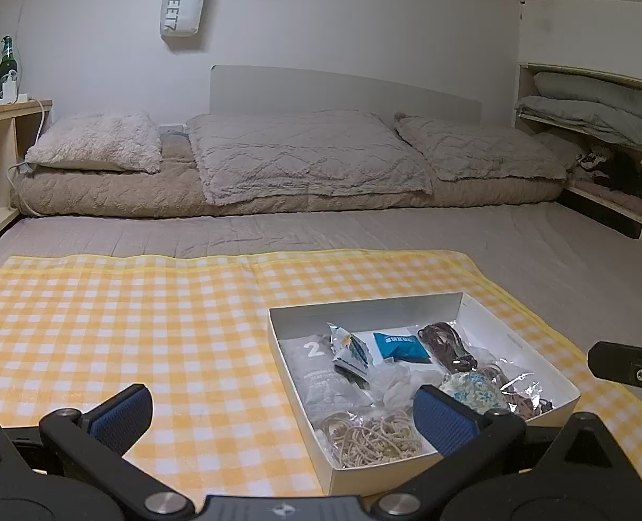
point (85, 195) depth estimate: 87.1 cm.
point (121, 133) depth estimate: 93.6 cm.
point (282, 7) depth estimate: 120.5 cm.
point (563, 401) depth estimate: 39.0 cm.
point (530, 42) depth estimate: 150.2 cm.
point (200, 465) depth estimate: 31.5 cm.
